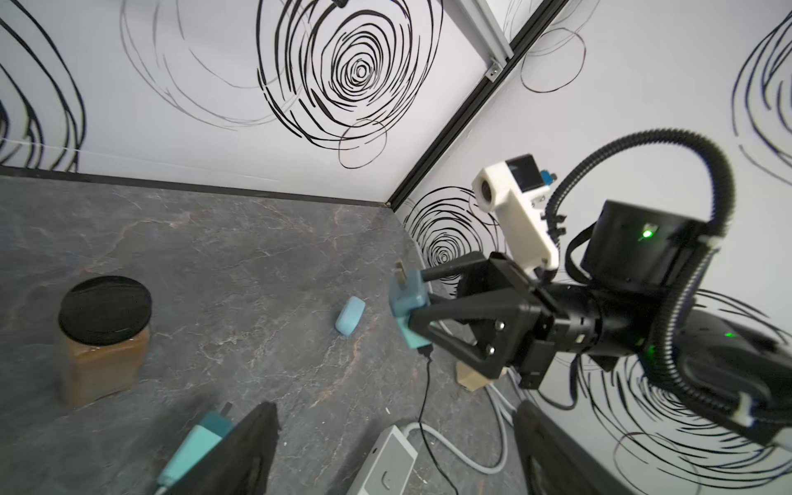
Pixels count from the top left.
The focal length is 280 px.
Q1. Which is closer to the gripper's fingertips, the black lid or the grey power strip?
Options: the grey power strip | the black lid
A1. the black lid

Q2. How far should I advance the hand so its fingertips are level with the blue plug adapter?
Options: 11.1 centimetres | 20.3 centimetres
A2. 11.1 centimetres

Q3. Lateral offset, tool tip to the blue plug adapter?
A3. Right 1.1 centimetres

